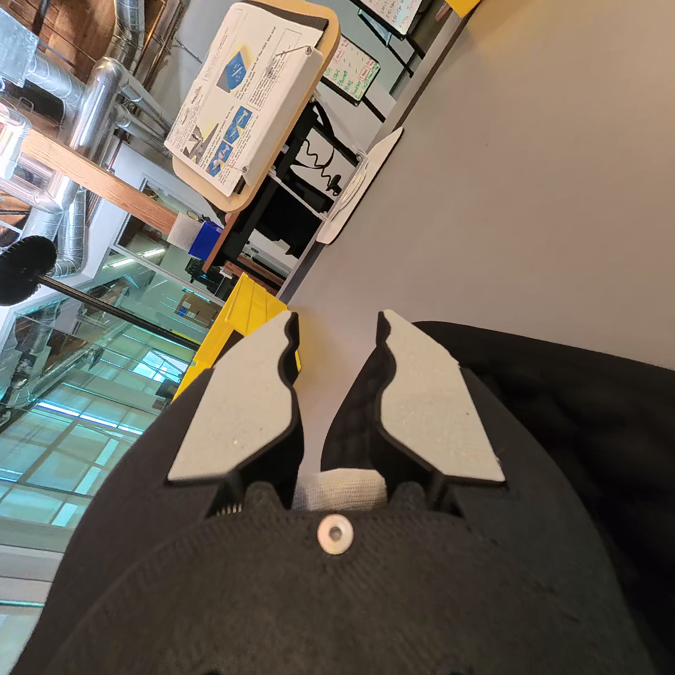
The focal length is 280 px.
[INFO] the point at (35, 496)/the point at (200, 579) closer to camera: point at (200, 579)
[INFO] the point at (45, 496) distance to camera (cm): 416
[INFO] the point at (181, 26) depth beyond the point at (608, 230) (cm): 328
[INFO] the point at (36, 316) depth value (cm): 323
